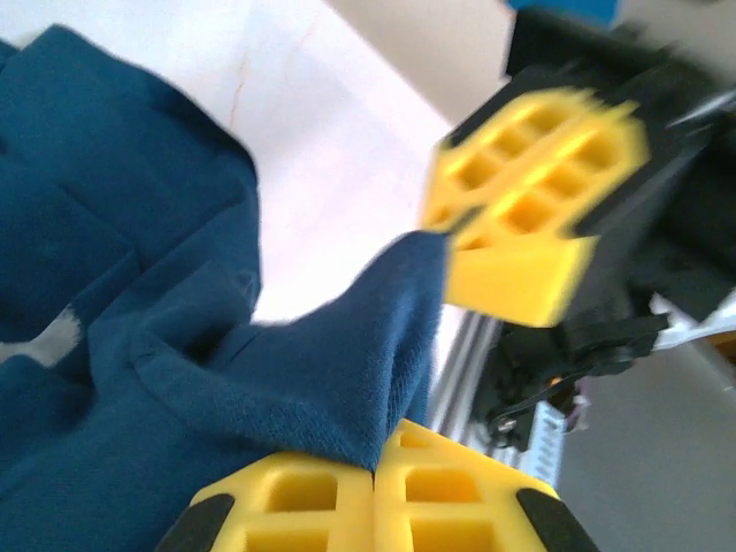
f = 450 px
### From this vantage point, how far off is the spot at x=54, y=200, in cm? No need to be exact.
Around 26 centimeters.

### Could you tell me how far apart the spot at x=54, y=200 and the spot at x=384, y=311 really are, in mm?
Around 259 millimeters.

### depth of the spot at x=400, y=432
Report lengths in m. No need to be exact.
Around 0.08 meters.

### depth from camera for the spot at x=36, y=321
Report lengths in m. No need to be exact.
Around 0.24 meters.

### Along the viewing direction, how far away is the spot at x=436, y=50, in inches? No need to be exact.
Around 24 inches.

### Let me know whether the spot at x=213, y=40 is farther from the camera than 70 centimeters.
No.

